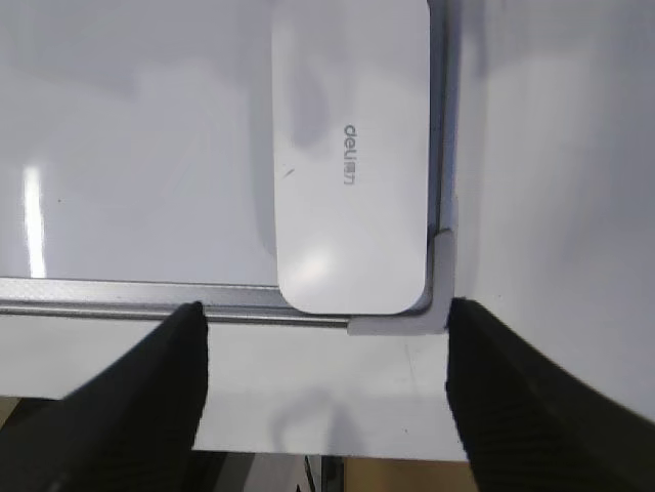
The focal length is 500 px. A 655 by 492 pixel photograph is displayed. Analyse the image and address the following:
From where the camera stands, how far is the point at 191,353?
0.108 metres

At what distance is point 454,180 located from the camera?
23.9cm

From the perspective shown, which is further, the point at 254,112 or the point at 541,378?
the point at 254,112

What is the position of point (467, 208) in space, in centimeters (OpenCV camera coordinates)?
(6.6, -0.9, 24.1)

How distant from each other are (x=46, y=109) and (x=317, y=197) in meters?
0.145

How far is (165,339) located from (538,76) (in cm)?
20.7

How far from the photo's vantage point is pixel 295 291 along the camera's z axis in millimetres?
207

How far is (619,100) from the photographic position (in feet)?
0.764

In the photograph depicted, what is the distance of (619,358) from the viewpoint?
0.247 metres

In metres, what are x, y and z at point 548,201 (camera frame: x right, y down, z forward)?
(0.103, -0.012, 0.240)

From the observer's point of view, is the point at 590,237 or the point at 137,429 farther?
the point at 590,237

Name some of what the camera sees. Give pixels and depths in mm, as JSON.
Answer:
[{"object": "blackboard", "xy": [134, 144], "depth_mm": 244}, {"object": "eraser", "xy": [350, 154], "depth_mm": 200}]

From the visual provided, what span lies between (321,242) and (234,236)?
2.38 inches

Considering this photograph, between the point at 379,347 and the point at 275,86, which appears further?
the point at 379,347

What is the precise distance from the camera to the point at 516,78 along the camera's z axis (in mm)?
233

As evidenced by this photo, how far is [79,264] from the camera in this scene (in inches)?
9.82

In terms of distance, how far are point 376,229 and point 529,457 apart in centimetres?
13.0

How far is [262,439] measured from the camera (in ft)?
0.855
